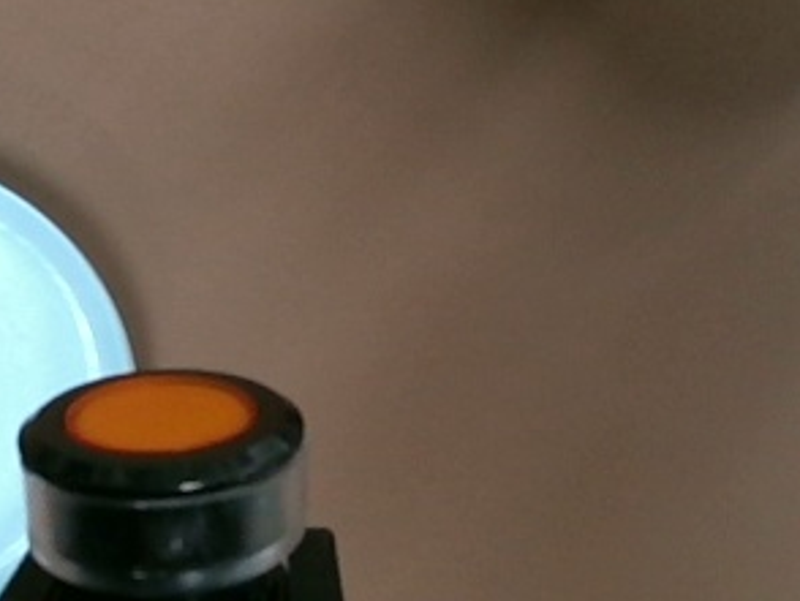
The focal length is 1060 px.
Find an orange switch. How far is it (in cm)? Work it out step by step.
Pixel: (161, 471)
Opposite edges: (27, 493), (302, 477)
Size in the image = sqrt((302 - 27)^2 + (493 - 477)^2) = 275 px
Actual size ≈ 3.2 cm
Depth = focal length * actual size / size in the image = 1060 * 3.2 / 275 = 12.3 cm
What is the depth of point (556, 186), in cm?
40.5
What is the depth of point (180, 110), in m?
0.39
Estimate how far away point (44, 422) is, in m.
0.13
